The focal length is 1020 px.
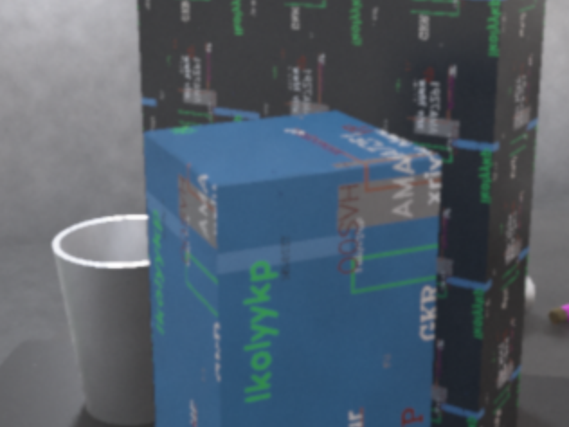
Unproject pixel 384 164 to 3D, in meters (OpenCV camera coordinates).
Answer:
(0.030, -0.015, 0.313)

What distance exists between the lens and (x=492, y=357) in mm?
438

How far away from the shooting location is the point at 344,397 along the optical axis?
333 millimetres

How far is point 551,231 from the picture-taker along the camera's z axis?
36.14 inches

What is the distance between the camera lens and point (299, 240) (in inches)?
12.15

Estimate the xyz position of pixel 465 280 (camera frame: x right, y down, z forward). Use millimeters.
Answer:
(73, 27, 420)

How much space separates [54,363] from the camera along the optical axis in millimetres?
671

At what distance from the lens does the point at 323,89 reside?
430mm

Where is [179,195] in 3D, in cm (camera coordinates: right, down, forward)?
(-3.4, -0.6, 32.4)

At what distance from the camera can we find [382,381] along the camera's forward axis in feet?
1.106

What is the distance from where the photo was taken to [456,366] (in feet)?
1.422

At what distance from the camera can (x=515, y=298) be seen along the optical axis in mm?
454
